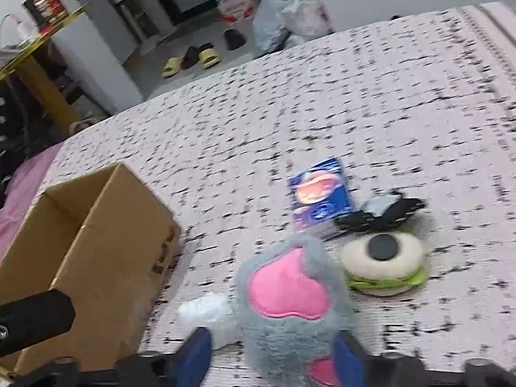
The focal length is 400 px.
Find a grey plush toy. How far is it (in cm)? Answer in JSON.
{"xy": [294, 304], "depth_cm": 22.1}
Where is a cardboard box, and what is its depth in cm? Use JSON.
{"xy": [96, 237], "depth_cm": 29.2}
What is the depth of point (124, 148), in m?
0.659
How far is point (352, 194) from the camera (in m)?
0.353
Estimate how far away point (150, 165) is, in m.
0.556
